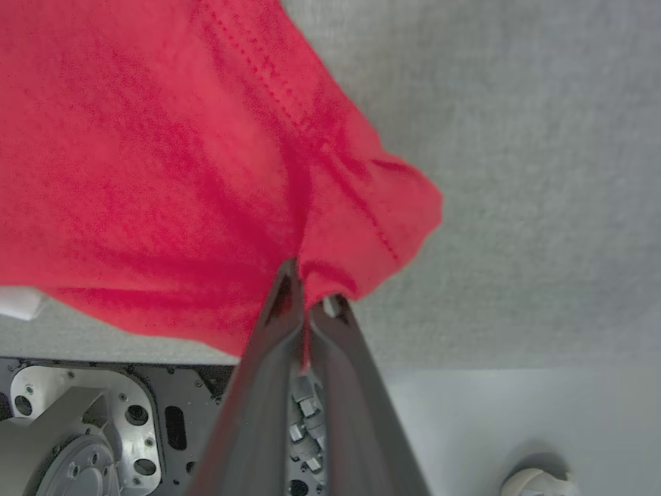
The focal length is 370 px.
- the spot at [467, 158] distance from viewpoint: 107 millimetres
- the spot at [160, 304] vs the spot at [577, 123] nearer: the spot at [577, 123]
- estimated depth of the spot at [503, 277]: 118 millimetres
